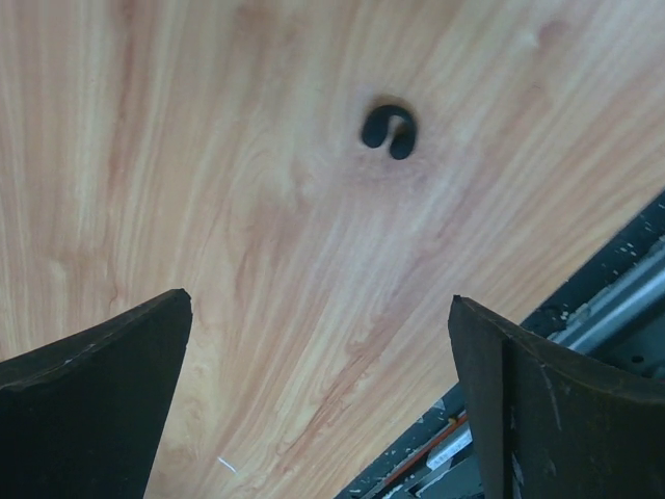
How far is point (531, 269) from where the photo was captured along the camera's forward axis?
0.241 meters

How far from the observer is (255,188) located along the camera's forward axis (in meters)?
0.248

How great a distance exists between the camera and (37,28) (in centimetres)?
21.9

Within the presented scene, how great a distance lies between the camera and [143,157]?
252 mm

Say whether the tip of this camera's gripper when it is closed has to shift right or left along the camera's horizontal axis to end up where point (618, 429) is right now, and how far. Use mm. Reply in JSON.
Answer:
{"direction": "right", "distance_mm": 43}

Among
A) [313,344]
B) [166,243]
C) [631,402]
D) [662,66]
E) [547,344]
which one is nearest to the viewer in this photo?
[631,402]

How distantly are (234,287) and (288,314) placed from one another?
0.133 ft

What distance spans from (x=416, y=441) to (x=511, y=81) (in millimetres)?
297

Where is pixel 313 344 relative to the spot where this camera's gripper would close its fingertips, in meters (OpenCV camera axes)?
(-0.009, 0.050, 0.167)

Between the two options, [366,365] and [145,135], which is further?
[366,365]

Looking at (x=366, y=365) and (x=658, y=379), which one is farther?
(x=366, y=365)

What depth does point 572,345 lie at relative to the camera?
0.877ft

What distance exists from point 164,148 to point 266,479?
36.7 cm

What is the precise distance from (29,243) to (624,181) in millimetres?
372

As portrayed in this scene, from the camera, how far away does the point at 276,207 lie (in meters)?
0.253

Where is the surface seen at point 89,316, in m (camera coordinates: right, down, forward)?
(-0.194, 0.053, 0.355)

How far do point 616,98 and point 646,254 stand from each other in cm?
10.3

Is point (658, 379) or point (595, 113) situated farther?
point (658, 379)

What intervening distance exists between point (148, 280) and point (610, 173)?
0.286 metres

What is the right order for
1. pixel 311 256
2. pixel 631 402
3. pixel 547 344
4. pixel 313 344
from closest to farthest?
1. pixel 631 402
2. pixel 547 344
3. pixel 311 256
4. pixel 313 344

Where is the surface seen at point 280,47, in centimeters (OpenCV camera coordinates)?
(-2.4, -9.1, 19.9)

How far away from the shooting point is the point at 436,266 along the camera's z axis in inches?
9.96

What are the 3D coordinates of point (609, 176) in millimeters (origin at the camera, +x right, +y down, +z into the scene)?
(127, -33, 201)

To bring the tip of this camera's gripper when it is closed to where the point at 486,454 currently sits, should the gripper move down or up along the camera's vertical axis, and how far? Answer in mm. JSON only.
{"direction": "down", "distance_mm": 34}

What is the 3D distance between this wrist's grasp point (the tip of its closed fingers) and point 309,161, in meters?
0.103

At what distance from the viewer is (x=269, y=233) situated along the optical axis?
0.265m

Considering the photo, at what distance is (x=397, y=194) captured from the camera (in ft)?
0.758
